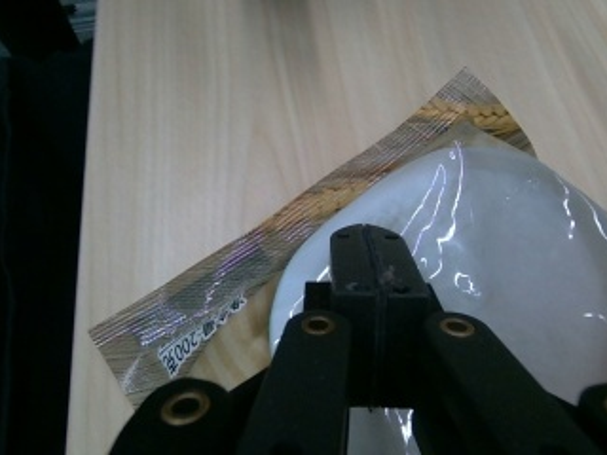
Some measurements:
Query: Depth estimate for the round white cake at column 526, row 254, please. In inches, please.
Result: 4.4
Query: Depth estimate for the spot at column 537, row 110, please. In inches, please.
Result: 6.1
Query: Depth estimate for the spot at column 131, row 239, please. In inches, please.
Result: 5.9
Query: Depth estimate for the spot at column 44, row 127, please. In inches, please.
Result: 9.8
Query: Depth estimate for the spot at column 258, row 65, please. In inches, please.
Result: 6.9
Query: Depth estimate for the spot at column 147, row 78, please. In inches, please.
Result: 7.0
